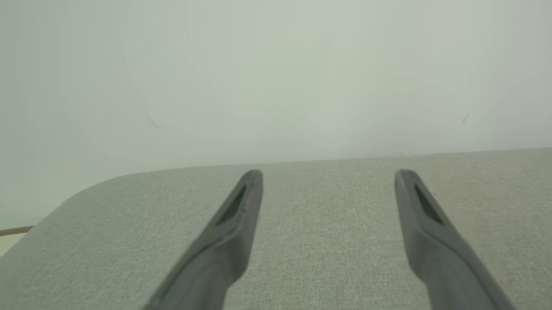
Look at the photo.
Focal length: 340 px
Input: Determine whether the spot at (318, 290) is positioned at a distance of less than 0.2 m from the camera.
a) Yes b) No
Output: b
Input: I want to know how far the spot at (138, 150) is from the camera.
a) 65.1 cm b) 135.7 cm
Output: a
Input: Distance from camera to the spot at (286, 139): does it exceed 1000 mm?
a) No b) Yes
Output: a
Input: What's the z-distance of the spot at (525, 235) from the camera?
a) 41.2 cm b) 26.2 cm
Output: b
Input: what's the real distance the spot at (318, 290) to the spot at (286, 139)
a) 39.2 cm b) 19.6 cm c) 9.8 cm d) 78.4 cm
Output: a
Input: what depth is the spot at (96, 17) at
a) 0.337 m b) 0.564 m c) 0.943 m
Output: b
